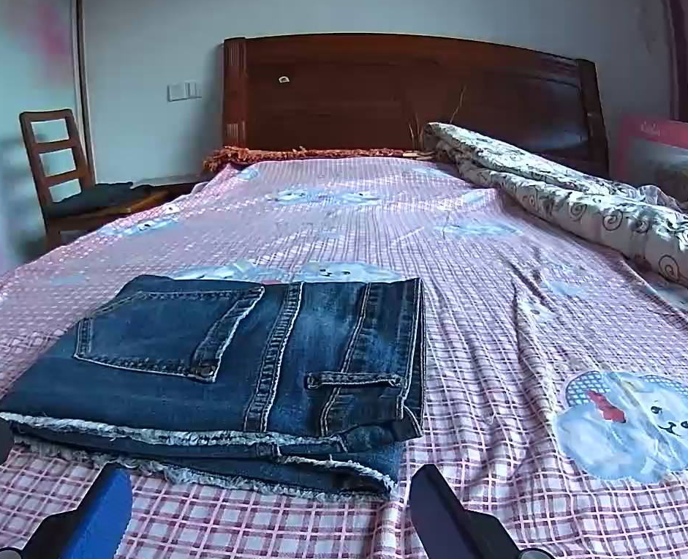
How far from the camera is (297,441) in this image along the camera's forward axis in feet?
0.727

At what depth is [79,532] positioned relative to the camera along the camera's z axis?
66mm

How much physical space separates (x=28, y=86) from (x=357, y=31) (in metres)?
1.461

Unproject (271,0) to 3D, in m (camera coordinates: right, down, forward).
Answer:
(-0.273, -1.325, 1.823)

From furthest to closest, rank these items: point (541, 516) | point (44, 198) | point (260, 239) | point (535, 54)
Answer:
1. point (535, 54)
2. point (44, 198)
3. point (260, 239)
4. point (541, 516)

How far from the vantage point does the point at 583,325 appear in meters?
0.434

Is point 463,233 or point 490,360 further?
point 463,233

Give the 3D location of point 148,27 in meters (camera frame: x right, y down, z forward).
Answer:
(-0.878, -1.290, 1.843)

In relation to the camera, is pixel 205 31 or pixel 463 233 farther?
pixel 205 31

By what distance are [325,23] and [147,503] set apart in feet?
6.935

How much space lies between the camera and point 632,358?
36.2 cm

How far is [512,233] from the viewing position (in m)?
0.811

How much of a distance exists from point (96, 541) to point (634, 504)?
0.864 ft

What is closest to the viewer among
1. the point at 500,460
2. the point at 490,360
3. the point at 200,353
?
the point at 500,460

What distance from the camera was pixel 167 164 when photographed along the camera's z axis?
2056 millimetres

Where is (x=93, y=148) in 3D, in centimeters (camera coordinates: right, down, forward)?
(-124.6, -73.1, 202.4)

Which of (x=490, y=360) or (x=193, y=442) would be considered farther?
(x=490, y=360)

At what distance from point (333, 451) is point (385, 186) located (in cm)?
103.9

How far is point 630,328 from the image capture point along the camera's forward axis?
0.430 m

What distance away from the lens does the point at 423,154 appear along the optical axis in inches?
60.37

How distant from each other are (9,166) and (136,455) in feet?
5.936

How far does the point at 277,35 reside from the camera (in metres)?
1.870

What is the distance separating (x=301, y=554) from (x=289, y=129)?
190.1 centimetres
